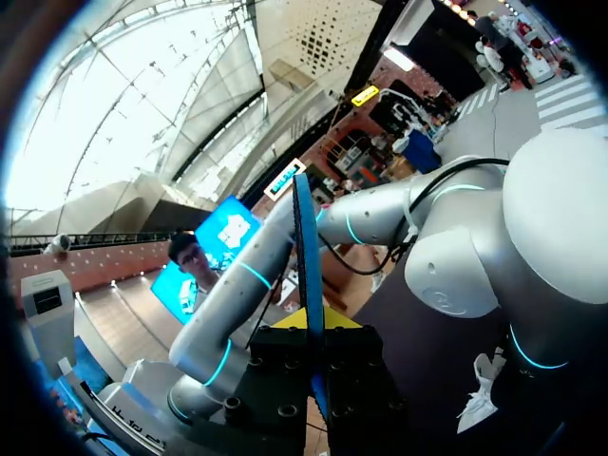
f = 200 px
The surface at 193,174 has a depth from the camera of 16ft.
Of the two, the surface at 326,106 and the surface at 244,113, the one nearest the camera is the surface at 244,113.
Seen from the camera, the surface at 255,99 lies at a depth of 16ft.
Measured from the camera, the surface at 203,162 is 17ft away.
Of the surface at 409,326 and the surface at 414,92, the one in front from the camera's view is the surface at 409,326.
